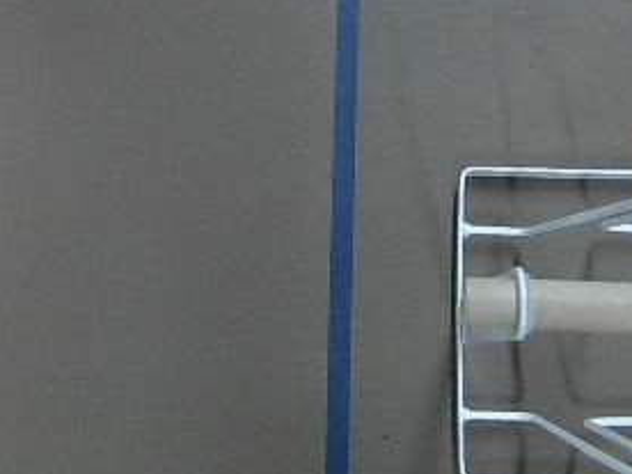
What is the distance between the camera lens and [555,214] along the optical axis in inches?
18.47

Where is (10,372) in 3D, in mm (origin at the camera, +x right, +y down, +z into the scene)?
(-140, 62, 476)

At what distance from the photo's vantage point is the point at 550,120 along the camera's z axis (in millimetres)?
476

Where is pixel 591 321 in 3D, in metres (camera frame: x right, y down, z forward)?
(0.073, 0.022, 0.297)

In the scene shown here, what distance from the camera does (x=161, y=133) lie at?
0.485m

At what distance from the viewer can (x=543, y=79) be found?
1.571 ft

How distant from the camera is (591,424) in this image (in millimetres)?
437

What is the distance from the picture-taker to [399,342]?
469 mm

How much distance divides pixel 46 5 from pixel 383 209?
0.188m

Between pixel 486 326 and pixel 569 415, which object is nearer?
pixel 486 326

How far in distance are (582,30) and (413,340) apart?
0.155m

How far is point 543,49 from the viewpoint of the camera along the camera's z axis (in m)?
0.480

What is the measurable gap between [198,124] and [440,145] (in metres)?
0.110

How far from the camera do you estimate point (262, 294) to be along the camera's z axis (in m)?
0.474

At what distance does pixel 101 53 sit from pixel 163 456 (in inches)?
7.43

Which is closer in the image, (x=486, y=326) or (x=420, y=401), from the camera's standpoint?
(x=486, y=326)

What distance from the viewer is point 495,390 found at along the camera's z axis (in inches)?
18.18

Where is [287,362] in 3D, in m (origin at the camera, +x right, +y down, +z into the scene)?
(-0.013, 0.055, 0.470)

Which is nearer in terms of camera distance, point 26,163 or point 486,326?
point 486,326

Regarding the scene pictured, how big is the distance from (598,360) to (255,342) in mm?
144
